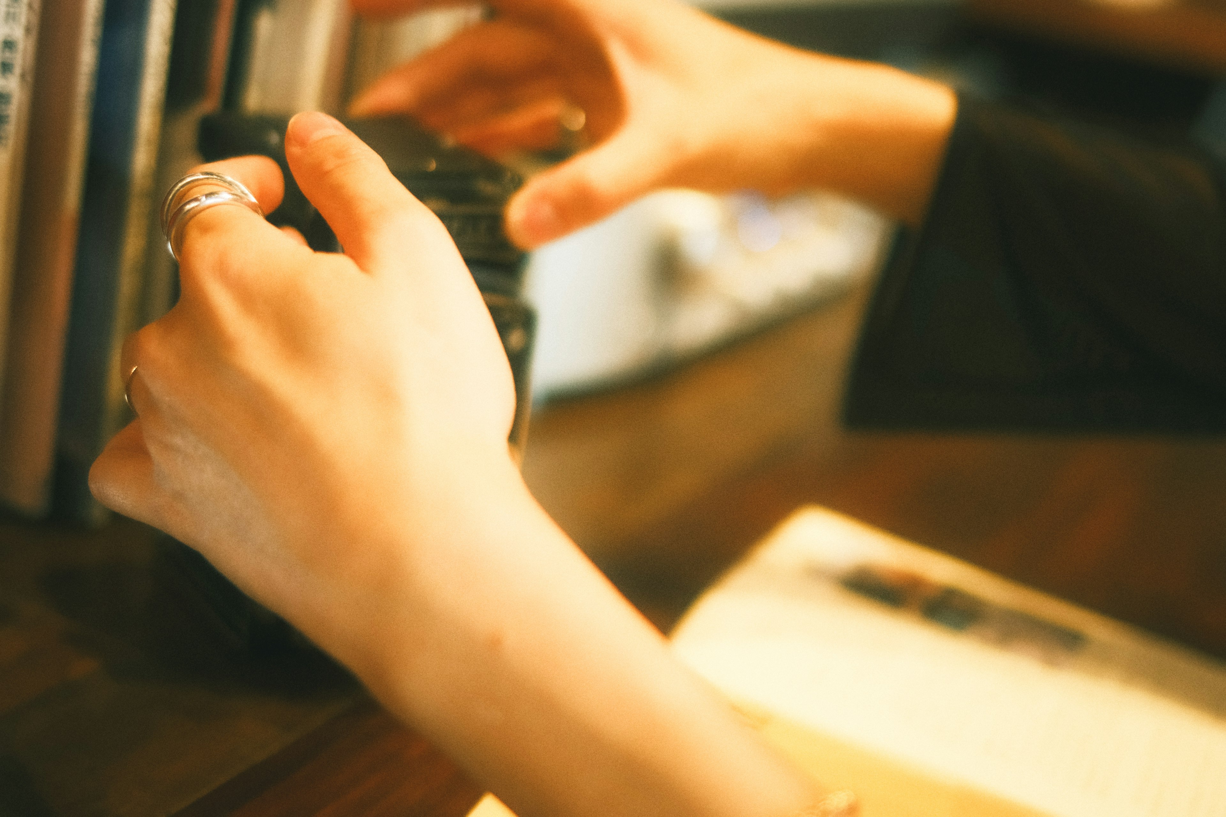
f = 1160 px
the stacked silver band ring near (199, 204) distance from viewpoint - 10 inches
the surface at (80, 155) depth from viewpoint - 12 inches
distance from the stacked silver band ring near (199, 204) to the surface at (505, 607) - 4 inches
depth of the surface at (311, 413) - 9 inches
